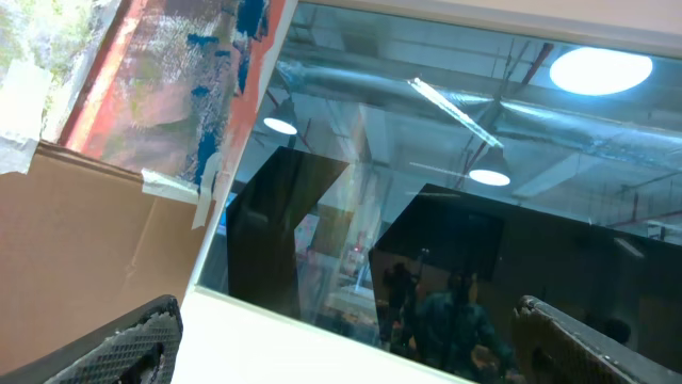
Estimate how far from the lens the point at [460, 132] is.
36.5 inches
For this image, determine the depth of the point at [47, 77].
18.3 inches
So how far away from us is the point at [536, 59] in this picture?
37.1 inches
Camera distance of the point at [570, 188]?
33.7 inches
Tell me how far it is between the point at [47, 77] and the point at [81, 253].
11.0 inches
